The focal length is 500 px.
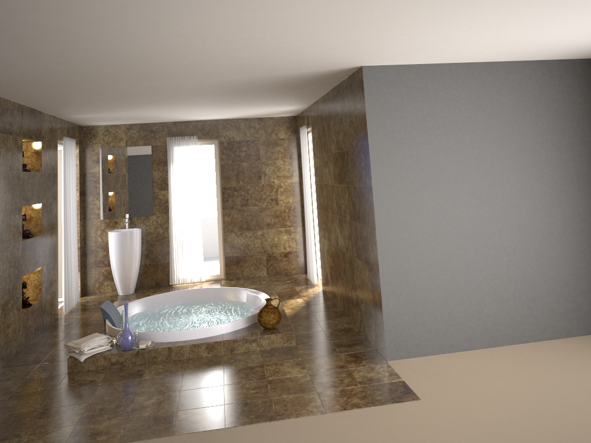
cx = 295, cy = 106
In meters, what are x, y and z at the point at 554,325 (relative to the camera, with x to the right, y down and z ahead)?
(2.28, 1.93, 4.39)

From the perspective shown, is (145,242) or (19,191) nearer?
(19,191)

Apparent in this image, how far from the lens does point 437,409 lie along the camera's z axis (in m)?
3.27

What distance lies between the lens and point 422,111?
4.47 meters

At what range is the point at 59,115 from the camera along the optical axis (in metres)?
6.31

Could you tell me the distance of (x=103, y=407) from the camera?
362 cm

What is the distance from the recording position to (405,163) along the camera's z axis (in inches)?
173

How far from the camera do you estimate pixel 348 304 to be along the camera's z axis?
5.30 metres

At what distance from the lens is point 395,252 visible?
426cm

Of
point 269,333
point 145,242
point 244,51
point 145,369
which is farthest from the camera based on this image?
point 145,242

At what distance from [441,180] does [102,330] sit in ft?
12.2

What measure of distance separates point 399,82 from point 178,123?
4.42 m

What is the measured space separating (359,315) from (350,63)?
251 centimetres

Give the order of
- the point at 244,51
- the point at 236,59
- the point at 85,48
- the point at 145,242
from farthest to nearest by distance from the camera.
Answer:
the point at 145,242 → the point at 236,59 → the point at 244,51 → the point at 85,48

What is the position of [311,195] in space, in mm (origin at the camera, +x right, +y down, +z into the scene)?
(259, 1392, 7850)

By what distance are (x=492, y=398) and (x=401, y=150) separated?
1.93m

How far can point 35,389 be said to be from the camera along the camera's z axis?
4031 millimetres

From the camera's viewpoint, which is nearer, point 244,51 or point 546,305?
point 244,51

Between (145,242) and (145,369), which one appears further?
(145,242)

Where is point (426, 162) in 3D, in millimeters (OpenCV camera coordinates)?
(1162, 492, 4413)

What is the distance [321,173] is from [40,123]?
344 cm

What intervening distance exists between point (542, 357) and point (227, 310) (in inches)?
128

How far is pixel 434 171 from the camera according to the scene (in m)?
4.41
